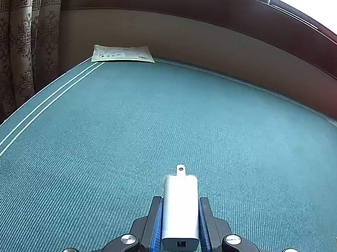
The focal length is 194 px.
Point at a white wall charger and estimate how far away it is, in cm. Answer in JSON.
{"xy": [180, 216], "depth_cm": 10.5}
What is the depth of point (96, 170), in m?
0.169
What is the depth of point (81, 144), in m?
0.188
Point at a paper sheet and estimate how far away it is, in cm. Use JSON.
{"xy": [123, 54], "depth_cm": 41.0}
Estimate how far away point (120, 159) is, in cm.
18.6
